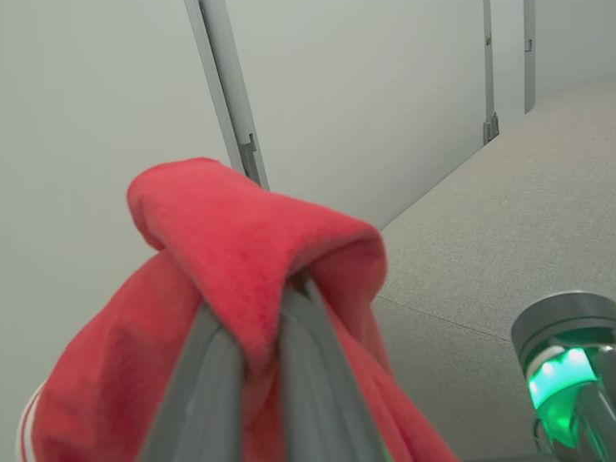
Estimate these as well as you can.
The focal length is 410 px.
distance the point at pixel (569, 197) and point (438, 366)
30.2 cm
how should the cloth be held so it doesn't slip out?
pinch a thick fold firmly
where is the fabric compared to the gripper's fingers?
the red fabric is held between the gripper's fingers.
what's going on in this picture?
a gripper is holding up a bunched red cloth in front of pale panels and a grey surface, with a green-lit device off to the right.
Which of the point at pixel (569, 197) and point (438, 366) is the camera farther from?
the point at pixel (569, 197)
